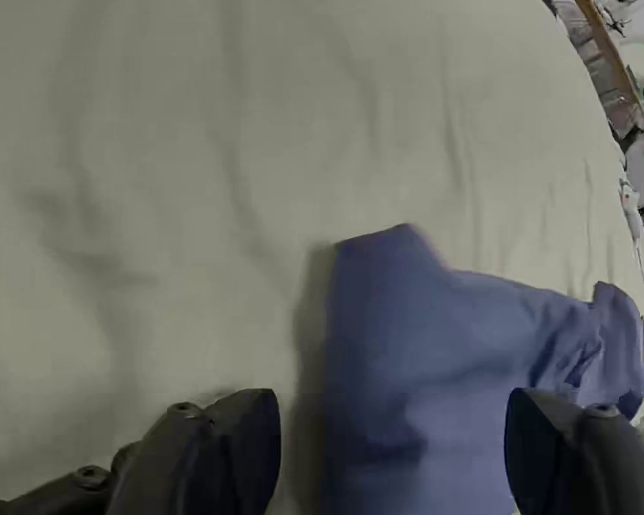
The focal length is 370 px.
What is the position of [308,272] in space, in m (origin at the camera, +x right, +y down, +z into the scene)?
(-0.005, 0.006, 0.145)

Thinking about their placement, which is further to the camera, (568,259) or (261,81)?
(568,259)

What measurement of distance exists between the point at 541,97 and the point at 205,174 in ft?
1.607

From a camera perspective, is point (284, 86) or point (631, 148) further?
point (631, 148)

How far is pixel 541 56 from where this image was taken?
50.9 cm

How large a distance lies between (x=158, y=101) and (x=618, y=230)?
0.752m

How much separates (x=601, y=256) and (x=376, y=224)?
1.475 ft

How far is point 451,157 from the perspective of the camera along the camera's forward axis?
0.227 metres

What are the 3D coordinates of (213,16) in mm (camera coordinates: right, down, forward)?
(-50, -99, 134)

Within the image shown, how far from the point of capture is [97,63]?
0.103 meters

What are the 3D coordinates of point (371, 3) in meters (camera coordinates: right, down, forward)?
(0.027, -0.170, 0.212)

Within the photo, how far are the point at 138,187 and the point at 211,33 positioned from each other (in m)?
0.073

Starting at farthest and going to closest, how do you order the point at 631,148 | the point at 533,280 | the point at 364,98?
the point at 631,148 → the point at 533,280 → the point at 364,98

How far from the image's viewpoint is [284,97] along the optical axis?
15.0 centimetres

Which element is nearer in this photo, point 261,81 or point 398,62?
point 261,81

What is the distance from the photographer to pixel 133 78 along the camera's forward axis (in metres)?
0.111

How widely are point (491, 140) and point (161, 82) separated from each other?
0.254m

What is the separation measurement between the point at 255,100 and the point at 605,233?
578mm

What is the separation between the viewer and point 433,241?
194mm

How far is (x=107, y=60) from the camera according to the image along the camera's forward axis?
0.105 meters

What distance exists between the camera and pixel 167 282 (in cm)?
11.3

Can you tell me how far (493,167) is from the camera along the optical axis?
0.265 m

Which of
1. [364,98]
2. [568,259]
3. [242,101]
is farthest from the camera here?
[568,259]
